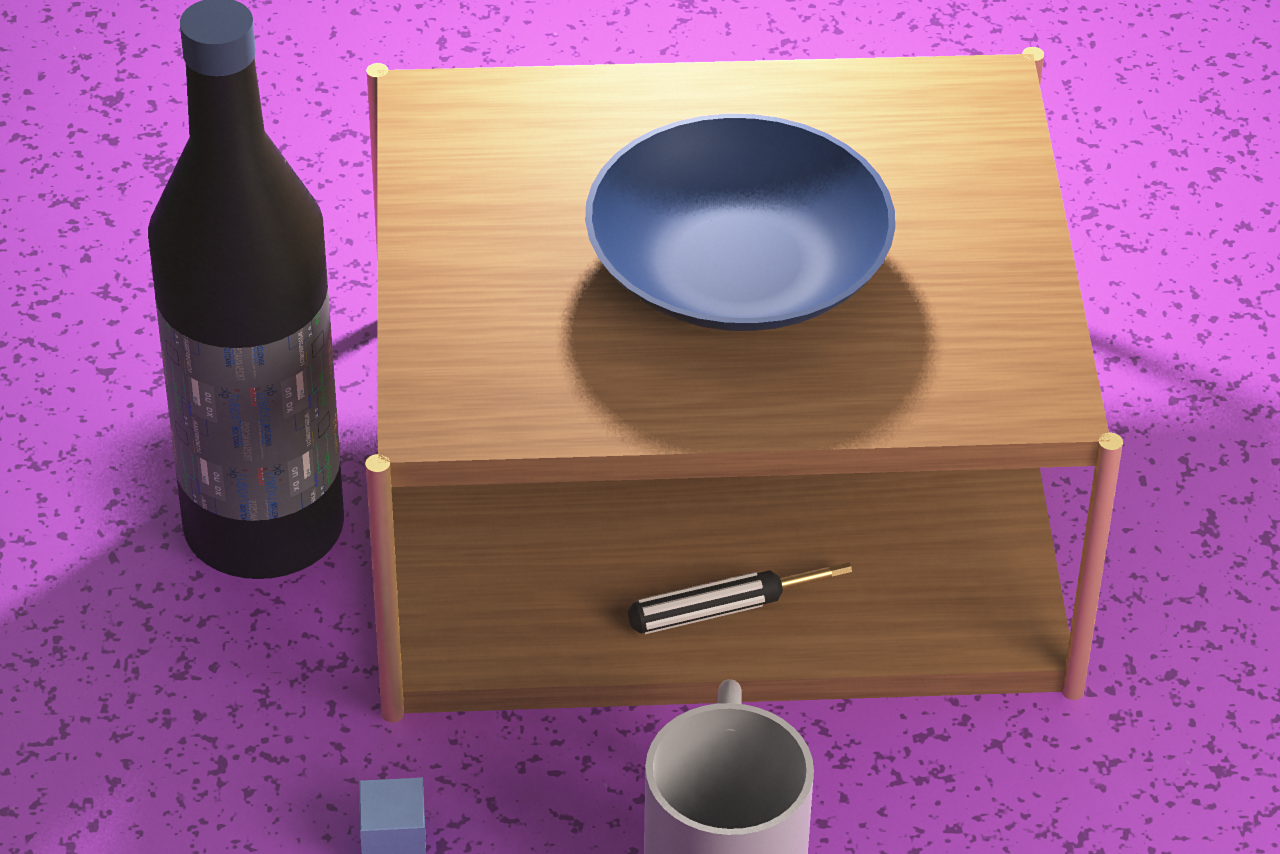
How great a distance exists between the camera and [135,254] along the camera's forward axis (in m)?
1.81

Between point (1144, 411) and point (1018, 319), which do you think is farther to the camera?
point (1144, 411)

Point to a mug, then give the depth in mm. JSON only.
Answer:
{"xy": [728, 782], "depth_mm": 1523}

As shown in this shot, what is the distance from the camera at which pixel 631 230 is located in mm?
1571

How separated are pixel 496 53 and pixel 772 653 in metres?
0.46

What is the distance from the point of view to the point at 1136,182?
1.86 m

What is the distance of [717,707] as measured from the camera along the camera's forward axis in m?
1.49

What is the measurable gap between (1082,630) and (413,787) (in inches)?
11.91

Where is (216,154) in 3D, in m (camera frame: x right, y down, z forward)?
(-0.178, -0.114, 1.499)

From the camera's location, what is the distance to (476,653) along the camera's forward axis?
1.61m

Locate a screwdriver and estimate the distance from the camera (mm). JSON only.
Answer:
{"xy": [719, 598], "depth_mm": 1614}

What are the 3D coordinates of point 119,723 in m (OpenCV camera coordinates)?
(-0.232, 0.132, 1.596)

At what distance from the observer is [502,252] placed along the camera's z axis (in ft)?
5.17

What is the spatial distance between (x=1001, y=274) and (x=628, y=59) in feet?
1.34

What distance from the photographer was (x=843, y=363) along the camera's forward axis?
152.9 centimetres

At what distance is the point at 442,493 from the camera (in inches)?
65.98

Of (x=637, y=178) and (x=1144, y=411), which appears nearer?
(x=637, y=178)

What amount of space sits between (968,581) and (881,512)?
0.188 feet

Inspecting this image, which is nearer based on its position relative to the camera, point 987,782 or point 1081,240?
point 987,782
